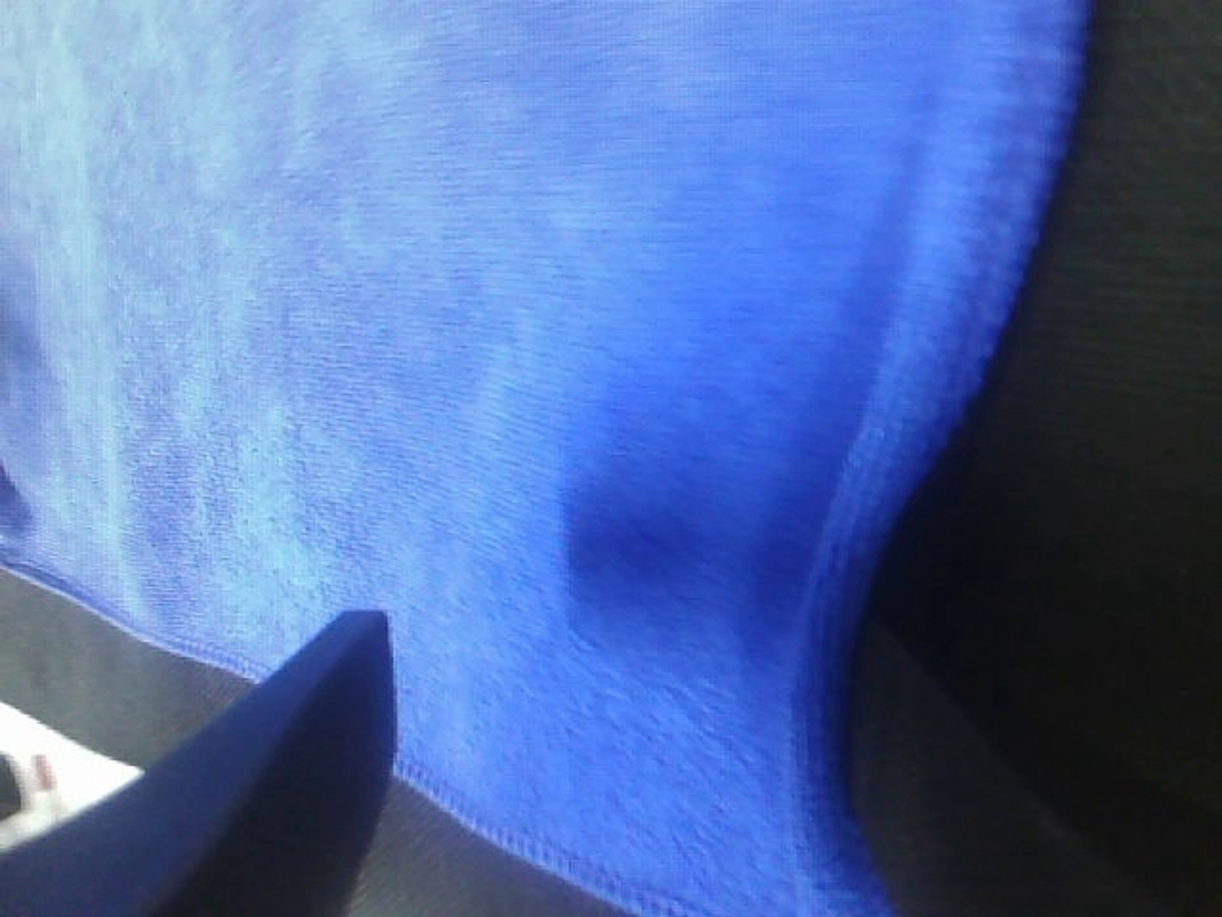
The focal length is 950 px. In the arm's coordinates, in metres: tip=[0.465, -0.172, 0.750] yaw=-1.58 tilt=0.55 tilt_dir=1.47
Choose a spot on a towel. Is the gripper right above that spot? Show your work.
Towel: at (480, 251)
Going straight down, the gripper lands at: (648, 640)
Gap right in the picture ≈ -0.027 m
Gap up in the picture ≈ 0.050 m
Picture right, in the arm's axes = (cos(yaw), sin(yaw)) = (cos(-1.58), sin(-1.58)) = (-0.009, -1.000)
Picture up, in the arm's axes = (-sin(yaw), cos(yaw)) = (1.000, -0.009)
Move = gap right × picture right + gap up × picture up = -0.027 × (-0.009, -1.000) + 0.050 × (1.000, -0.009) = (0.050, 0.027) m
Target = tip + move = (0.465, -0.172) + (0.050, 0.027) = (0.515, -0.145) m
Distance to move = √(0.050² + 0.027²) = 0.057 m
Lined up (within 0.02 m)? 0.057 ≥ 0.02, so no
